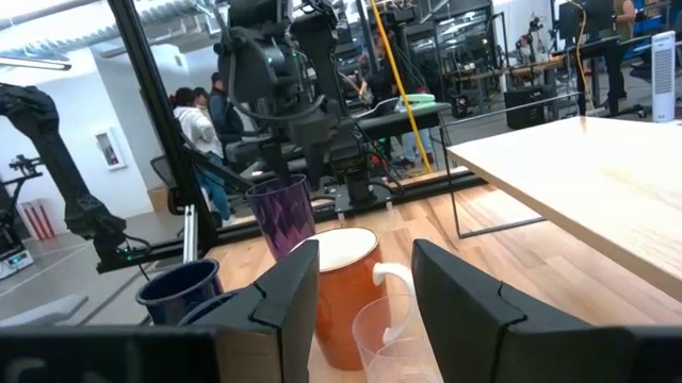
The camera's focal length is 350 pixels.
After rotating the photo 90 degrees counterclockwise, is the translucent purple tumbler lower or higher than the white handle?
lower
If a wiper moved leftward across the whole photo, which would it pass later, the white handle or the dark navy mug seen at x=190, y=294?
the dark navy mug
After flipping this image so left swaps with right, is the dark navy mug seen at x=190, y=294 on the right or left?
right
